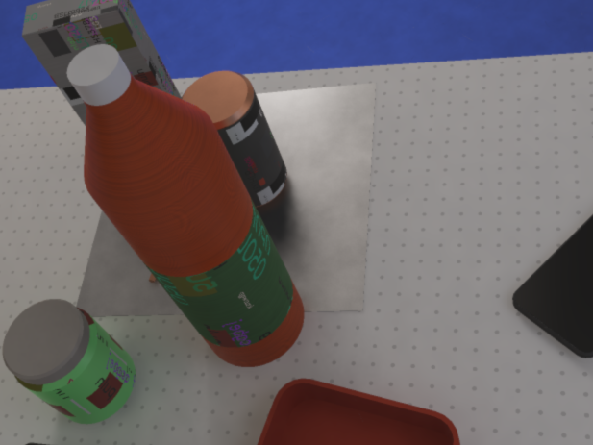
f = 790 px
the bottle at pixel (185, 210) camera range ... 473 mm
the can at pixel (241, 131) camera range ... 656 mm
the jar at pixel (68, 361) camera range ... 583 mm
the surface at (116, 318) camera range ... 712 mm
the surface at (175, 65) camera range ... 2042 mm
